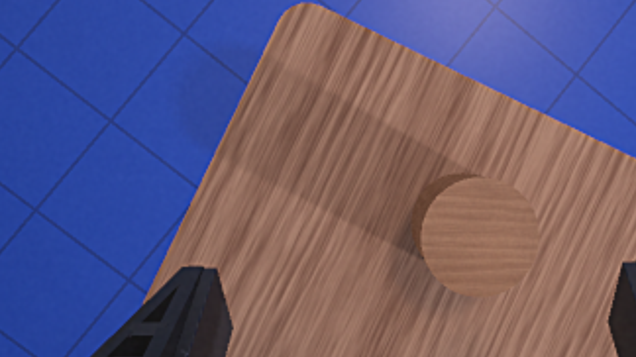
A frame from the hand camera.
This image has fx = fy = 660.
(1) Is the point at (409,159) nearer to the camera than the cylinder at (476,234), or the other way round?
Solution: the cylinder at (476,234)
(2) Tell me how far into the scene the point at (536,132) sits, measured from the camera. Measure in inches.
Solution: 7.9 inches
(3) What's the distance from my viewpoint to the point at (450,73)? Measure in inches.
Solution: 8.0 inches
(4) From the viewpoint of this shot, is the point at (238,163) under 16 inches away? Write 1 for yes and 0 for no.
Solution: 1
